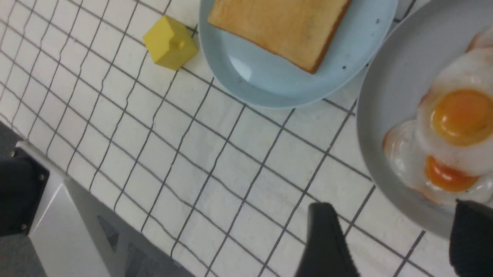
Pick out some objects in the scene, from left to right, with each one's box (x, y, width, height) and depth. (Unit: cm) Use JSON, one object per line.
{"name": "yellow cube", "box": [143, 15, 55, 55], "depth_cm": 35.0}
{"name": "light blue plate", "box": [198, 0, 200, 108], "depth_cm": 34.2}
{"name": "bread slice", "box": [208, 0, 143, 74], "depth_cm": 30.3}
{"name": "gray plate", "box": [357, 0, 136, 238], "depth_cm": 28.0}
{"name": "fried egg", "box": [382, 120, 111, 85], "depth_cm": 26.2}
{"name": "fried egg", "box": [416, 48, 77, 128], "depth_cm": 24.7}

